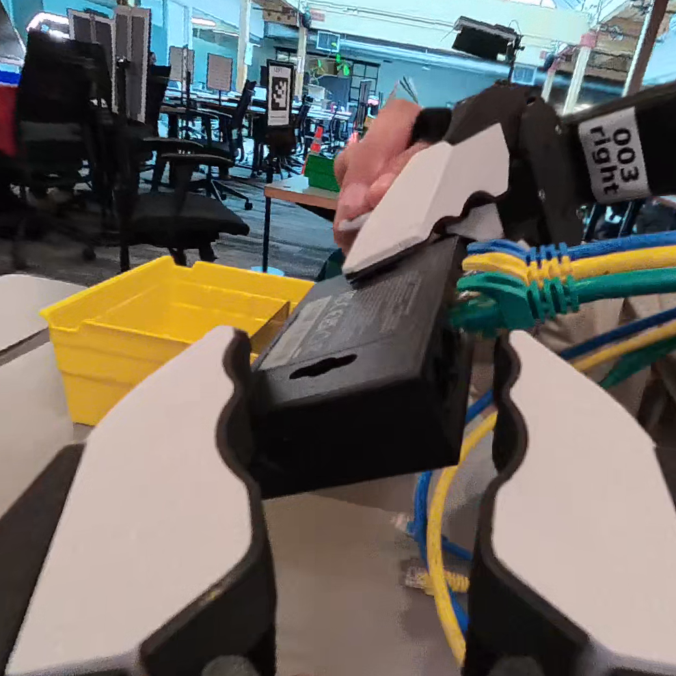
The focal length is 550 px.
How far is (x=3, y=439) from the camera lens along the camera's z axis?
45.8 centimetres

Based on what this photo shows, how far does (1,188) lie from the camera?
10.503 ft

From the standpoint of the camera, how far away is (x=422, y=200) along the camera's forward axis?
0.181 m

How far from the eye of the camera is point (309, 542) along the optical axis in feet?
1.255

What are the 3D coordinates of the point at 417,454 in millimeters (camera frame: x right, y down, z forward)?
(17, 24, 109)

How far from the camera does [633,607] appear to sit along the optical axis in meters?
0.061

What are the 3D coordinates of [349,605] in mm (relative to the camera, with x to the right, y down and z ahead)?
(9, 170, 334)

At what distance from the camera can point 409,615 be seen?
0.331 metres

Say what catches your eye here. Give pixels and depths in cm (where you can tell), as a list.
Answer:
- black switch [356,386]: 10.7 cm
- yellow bin [164,322]

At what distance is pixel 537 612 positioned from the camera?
2.42 inches

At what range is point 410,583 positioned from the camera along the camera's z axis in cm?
35.3

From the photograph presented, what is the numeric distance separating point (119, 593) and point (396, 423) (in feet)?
0.187

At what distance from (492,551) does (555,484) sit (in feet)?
0.056

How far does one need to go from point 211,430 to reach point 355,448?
3.1 centimetres
